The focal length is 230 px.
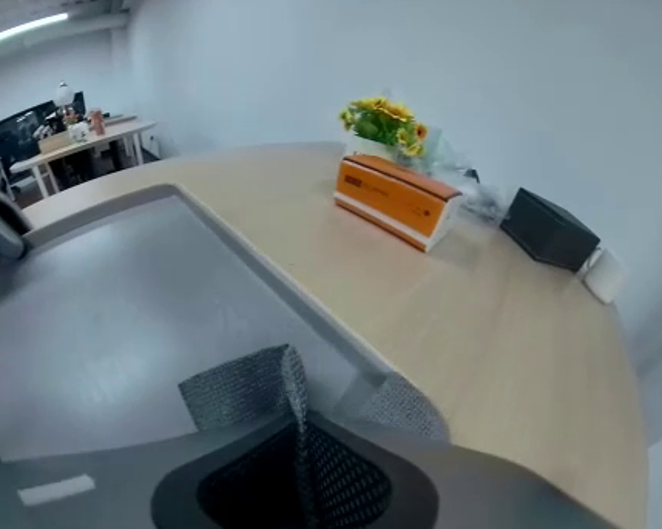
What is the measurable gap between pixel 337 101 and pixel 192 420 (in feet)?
3.361

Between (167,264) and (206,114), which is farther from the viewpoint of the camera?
(206,114)

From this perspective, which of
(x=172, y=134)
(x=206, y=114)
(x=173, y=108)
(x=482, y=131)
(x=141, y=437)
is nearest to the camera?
(x=141, y=437)

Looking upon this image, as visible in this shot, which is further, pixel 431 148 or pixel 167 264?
pixel 431 148

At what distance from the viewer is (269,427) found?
77 mm

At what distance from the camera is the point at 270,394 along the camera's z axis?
0.106 meters

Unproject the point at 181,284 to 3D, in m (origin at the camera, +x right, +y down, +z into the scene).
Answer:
(-0.115, 0.013, 0.157)

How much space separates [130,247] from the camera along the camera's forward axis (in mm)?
180

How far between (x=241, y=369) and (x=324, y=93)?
1.041 metres

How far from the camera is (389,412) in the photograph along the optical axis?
0.115 metres

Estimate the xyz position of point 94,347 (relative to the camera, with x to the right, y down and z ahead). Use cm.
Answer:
(-15.3, 4.9, 10.0)

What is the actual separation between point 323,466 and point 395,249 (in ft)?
0.815

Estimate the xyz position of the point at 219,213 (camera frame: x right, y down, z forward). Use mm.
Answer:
(-141, -69, 281)

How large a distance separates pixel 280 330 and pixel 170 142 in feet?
9.721

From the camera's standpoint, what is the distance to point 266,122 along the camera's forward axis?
1111 mm

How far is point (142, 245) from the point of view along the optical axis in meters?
0.185

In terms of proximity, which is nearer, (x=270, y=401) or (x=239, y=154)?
(x=270, y=401)

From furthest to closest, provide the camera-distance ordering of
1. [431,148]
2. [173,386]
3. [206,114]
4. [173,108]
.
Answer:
[173,108] > [206,114] > [431,148] > [173,386]

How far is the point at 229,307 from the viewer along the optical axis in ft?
0.487

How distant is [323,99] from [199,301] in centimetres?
99.4

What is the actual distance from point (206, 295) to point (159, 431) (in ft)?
0.315

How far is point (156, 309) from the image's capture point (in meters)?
0.135

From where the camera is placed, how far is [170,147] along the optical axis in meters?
2.147
